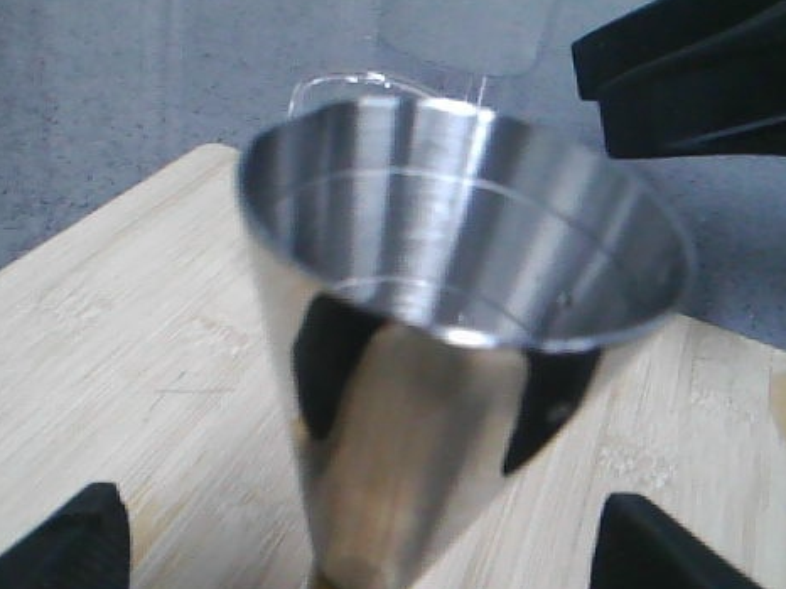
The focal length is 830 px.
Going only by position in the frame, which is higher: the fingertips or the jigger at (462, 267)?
the jigger at (462, 267)

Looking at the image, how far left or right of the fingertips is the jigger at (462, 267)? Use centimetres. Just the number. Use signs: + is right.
1.2

